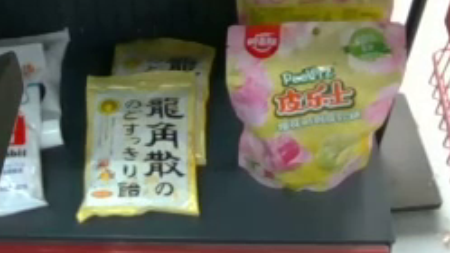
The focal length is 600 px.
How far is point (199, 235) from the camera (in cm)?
64.5
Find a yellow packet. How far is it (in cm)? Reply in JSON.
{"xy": [140, 181], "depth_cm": 66.7}
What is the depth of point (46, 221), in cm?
65.4
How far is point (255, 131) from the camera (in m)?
0.621
